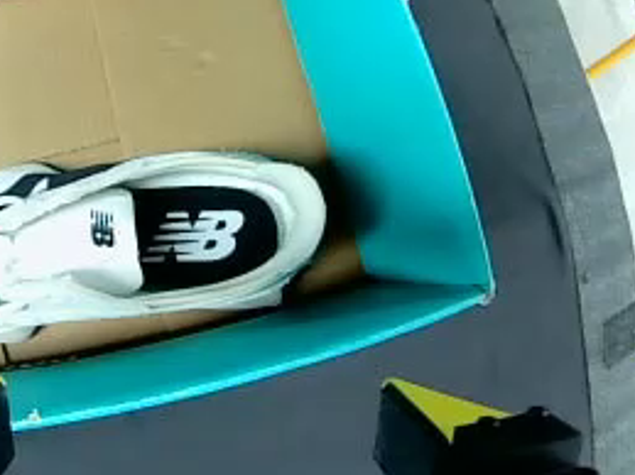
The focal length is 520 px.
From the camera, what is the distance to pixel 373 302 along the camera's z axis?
27.4cm

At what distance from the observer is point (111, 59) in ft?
1.06

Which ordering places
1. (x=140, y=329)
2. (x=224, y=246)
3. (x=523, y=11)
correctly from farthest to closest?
(x=523, y=11) → (x=140, y=329) → (x=224, y=246)

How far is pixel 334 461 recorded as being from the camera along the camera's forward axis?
0.36 metres

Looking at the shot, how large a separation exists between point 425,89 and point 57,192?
183 mm

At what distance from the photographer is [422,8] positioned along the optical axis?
0.40 meters

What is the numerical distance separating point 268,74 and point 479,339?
25.8 centimetres

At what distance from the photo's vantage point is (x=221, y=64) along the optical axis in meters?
0.34

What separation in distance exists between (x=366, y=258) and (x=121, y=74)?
211mm

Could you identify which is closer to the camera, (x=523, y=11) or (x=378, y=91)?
(x=378, y=91)

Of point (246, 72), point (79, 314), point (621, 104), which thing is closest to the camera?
point (79, 314)

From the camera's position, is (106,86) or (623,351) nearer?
(106,86)

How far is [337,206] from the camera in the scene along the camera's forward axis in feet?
1.16

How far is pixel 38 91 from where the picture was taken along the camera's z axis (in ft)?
1.01

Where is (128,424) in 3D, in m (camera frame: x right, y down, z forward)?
(-0.123, 0.131, 0.318)

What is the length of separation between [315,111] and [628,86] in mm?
1614

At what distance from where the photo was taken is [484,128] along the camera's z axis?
407 millimetres

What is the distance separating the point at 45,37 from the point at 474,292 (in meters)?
0.32

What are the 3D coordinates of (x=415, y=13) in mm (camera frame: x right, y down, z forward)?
(89, -182, 398)

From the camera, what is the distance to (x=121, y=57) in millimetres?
325

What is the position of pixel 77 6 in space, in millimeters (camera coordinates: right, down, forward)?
(-169, -170, 317)

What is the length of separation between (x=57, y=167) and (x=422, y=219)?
23.6 centimetres

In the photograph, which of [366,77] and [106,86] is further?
[106,86]
